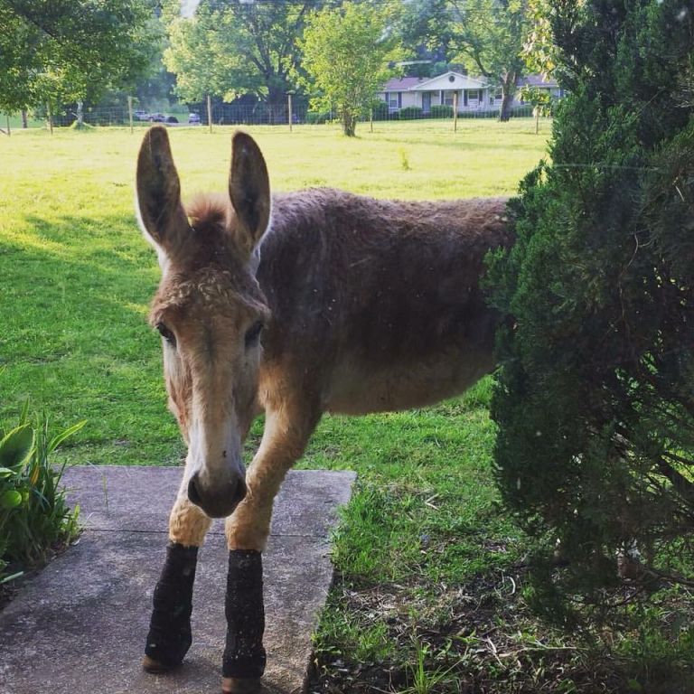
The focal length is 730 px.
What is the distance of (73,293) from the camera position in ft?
31.0

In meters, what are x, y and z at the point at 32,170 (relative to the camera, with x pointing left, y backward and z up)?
(7.59, -17.77, 4.27)

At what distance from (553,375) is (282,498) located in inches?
96.1

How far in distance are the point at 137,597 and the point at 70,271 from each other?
316 inches

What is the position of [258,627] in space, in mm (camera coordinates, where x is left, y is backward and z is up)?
(333, -2773, -1059)

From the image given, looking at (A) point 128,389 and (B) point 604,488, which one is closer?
(B) point 604,488

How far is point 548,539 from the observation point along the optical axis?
8.73ft

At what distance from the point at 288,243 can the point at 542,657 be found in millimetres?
2003

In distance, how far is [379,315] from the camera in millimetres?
3453

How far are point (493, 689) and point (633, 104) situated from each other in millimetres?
2148

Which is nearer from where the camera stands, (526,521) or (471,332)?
(526,521)

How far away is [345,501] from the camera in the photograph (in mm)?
4250

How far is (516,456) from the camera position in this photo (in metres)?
2.30

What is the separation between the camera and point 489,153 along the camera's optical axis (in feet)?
68.0

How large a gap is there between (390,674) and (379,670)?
49 mm

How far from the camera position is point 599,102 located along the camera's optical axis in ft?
7.06

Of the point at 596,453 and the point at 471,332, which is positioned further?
the point at 471,332

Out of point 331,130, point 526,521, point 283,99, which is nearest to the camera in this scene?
point 526,521

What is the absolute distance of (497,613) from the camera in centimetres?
332

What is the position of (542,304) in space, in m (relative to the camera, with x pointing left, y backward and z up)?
(-0.58, -2.18, 0.12)

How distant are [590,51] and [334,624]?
243cm

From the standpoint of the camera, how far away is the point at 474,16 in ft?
115

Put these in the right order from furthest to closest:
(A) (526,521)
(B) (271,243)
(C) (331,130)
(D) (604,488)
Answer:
(C) (331,130)
(B) (271,243)
(A) (526,521)
(D) (604,488)
